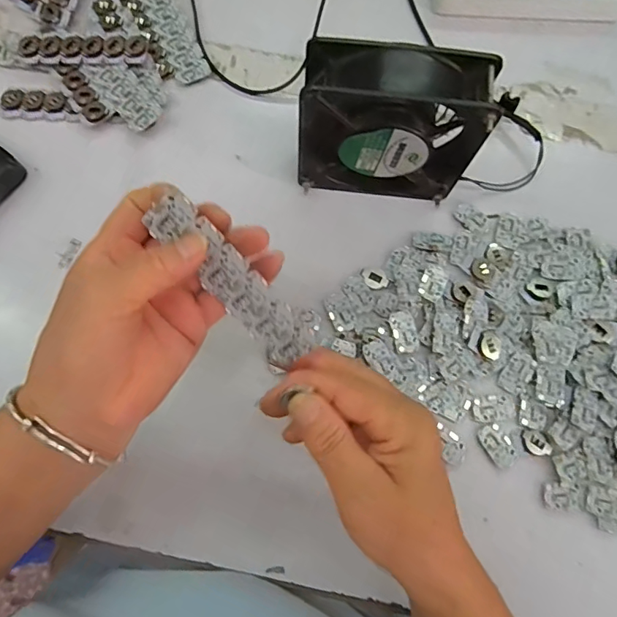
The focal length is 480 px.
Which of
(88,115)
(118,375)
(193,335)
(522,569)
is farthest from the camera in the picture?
(88,115)

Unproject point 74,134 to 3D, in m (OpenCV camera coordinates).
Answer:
(-0.197, -0.147, 0.393)

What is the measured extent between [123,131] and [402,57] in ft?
0.78

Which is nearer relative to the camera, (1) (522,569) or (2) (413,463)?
(2) (413,463)

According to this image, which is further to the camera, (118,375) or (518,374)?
(518,374)

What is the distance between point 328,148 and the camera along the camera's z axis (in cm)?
35.1

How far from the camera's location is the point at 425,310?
0.36 metres

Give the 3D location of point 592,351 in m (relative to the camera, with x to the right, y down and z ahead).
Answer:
(0.203, 0.030, 0.350)

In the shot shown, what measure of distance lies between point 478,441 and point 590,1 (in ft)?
1.27

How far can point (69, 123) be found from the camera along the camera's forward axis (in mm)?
394

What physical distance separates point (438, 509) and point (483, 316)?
166 mm

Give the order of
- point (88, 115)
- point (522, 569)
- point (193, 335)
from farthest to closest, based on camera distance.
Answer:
1. point (88, 115)
2. point (522, 569)
3. point (193, 335)

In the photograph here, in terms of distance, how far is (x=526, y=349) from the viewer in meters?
0.35

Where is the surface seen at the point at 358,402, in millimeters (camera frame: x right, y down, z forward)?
(25, 46, 240)

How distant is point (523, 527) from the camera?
1.102 feet

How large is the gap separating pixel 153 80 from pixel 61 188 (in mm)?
120

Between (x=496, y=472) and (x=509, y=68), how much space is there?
33.6 centimetres

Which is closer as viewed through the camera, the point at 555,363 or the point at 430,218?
the point at 555,363

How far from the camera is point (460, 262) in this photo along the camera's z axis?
1.217 feet

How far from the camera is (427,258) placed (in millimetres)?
371

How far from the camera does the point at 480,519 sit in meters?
0.34

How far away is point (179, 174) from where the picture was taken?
38.9 cm

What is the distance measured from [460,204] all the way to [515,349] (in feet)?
0.39
